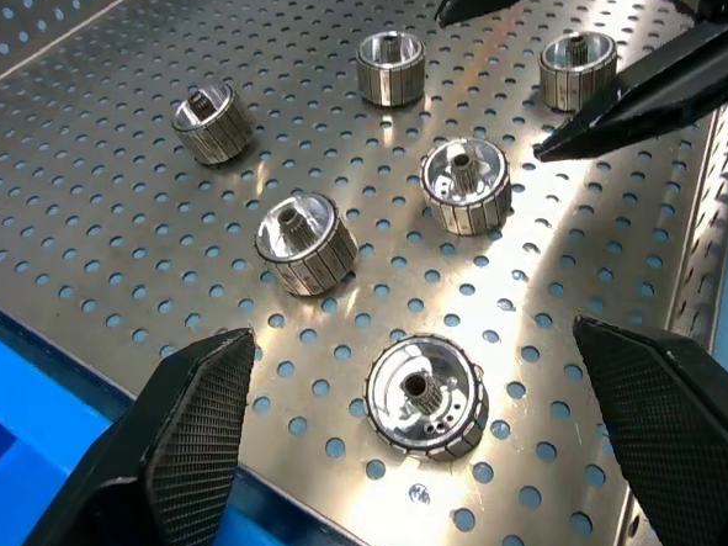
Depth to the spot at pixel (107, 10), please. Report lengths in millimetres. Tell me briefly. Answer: The distance from the camera to the spot at pixel (107, 10) is 371 millimetres.
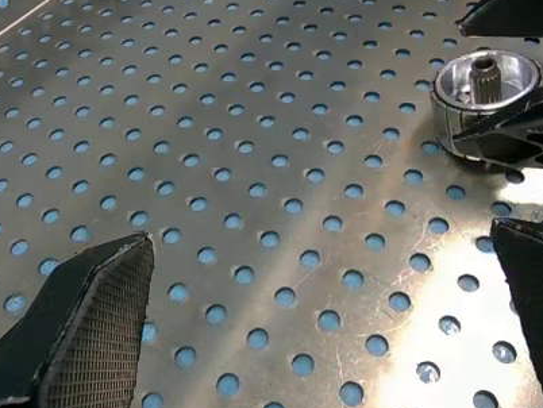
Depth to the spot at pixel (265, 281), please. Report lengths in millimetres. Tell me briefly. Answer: The distance from the camera to the spot at pixel (265, 281) is 169 millimetres.
